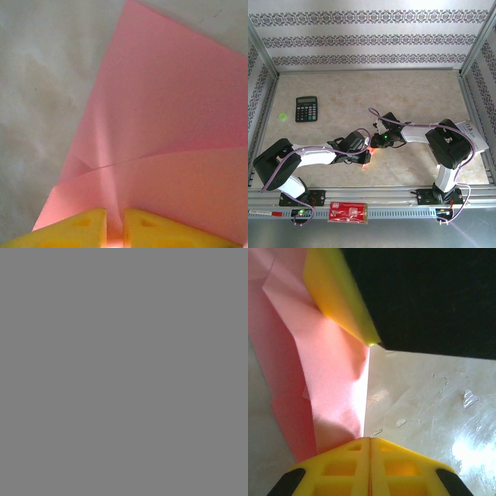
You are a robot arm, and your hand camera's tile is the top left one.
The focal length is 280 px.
Question: The gripper must shift which way to line up with the paper located at (196, 121), left or right?
(1) right (2) left
Answer: 1

Question: wrist cam: the paper located at (196, 121) above or below the jaws' center line, how far
(1) 1.6 inches up (2) 1.6 inches down
Answer: 1

